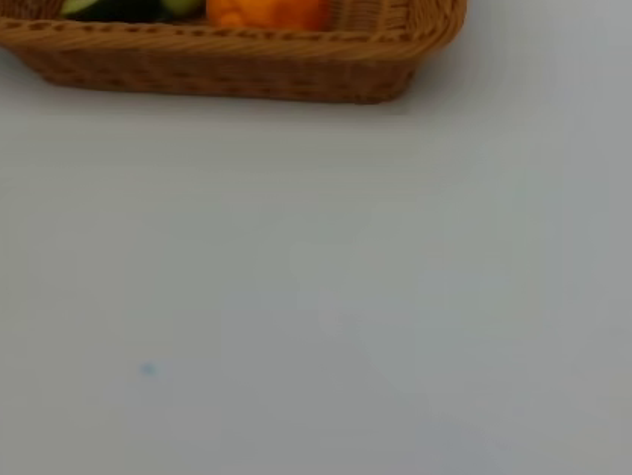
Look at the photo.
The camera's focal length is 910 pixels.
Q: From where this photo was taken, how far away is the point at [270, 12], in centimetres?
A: 52.4 cm.
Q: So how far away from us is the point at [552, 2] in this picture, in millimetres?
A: 624 mm.
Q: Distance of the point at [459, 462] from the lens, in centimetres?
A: 40.5 cm.
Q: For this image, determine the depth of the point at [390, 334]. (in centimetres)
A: 44.9 cm.
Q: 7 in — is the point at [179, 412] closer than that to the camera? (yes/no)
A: No.
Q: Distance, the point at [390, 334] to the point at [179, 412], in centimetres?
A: 10.7 cm.
